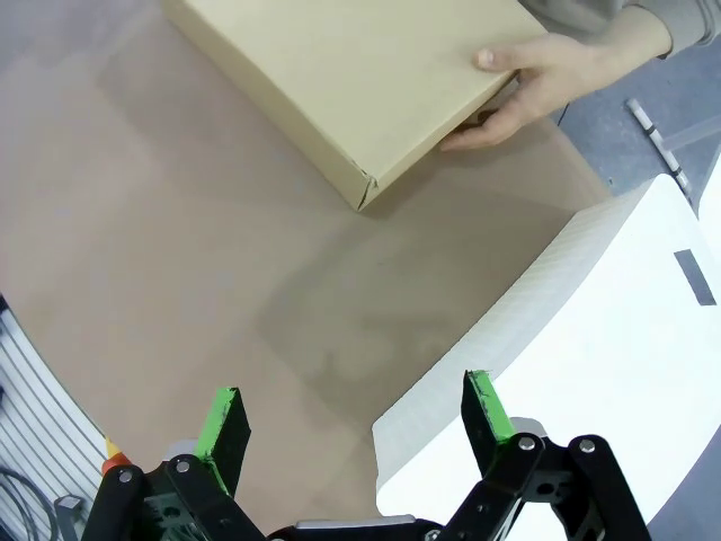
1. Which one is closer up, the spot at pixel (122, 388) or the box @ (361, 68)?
box @ (361, 68)
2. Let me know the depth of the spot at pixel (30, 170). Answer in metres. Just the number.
0.425
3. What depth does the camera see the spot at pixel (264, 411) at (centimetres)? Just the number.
36.4
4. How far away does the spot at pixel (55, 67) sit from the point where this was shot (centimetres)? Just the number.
42.1
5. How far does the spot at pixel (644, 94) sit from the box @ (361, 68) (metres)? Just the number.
1.260
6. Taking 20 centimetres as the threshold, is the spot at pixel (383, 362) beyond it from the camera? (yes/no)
yes
